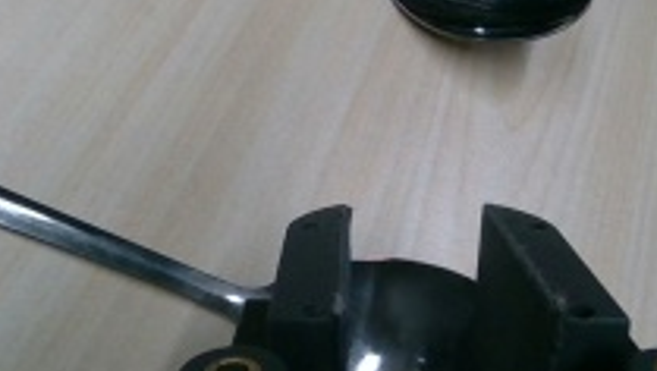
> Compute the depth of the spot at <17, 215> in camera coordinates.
about 12.8cm
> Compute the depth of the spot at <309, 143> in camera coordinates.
about 14.9cm
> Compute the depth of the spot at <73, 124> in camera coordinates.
about 13.9cm
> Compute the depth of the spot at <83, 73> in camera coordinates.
about 14.6cm
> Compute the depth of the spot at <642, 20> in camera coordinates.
about 19.2cm
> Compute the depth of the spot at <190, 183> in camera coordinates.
about 13.9cm
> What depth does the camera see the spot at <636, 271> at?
about 15.1cm
